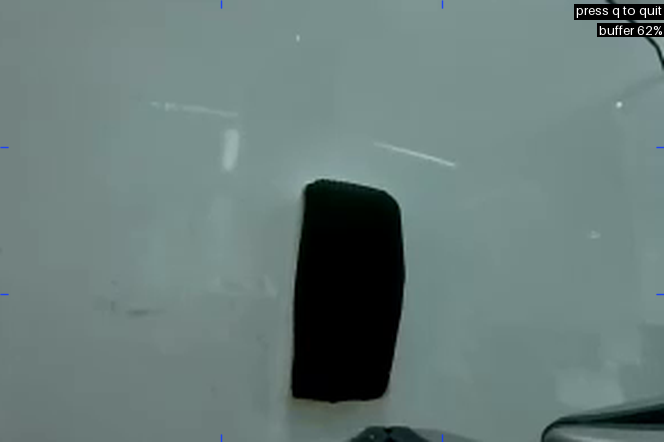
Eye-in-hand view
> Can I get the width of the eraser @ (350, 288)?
approximately 2.3in
